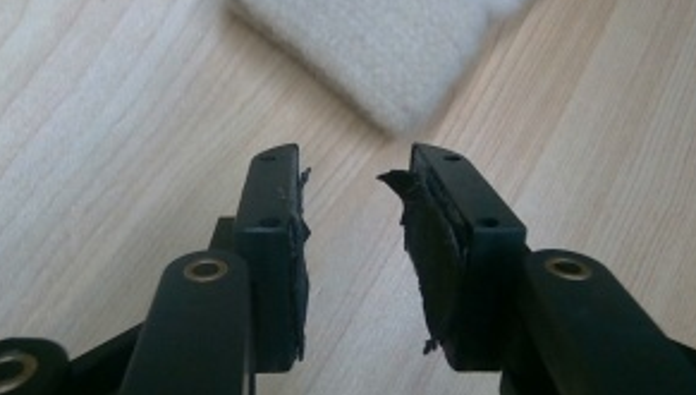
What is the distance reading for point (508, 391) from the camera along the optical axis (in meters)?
0.078

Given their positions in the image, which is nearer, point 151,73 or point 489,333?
point 489,333

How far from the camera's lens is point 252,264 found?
0.080 meters

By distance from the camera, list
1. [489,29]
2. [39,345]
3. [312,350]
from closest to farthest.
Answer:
[39,345] → [312,350] → [489,29]

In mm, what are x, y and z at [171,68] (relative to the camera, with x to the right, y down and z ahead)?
(-50, -37, 144)

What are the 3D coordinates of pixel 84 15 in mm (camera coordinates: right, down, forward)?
(-74, -51, 141)

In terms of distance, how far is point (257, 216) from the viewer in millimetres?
82

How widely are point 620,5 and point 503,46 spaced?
59mm

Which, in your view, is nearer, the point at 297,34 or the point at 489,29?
the point at 297,34

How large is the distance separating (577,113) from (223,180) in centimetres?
12.3

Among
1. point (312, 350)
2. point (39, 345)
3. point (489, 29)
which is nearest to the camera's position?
point (39, 345)

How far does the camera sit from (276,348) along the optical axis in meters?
0.083

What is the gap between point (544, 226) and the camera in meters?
0.166

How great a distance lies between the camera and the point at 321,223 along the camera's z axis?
14.4cm

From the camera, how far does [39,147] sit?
0.128 m

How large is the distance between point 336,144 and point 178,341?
0.321ft

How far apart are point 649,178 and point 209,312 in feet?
0.563

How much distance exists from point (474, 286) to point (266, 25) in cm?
10.2

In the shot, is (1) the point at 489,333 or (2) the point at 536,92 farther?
(2) the point at 536,92

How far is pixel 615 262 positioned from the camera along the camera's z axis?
171 mm

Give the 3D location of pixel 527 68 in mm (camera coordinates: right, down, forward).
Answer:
(61, -44, 181)

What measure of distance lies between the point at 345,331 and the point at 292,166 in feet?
0.191

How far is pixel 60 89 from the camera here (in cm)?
13.4
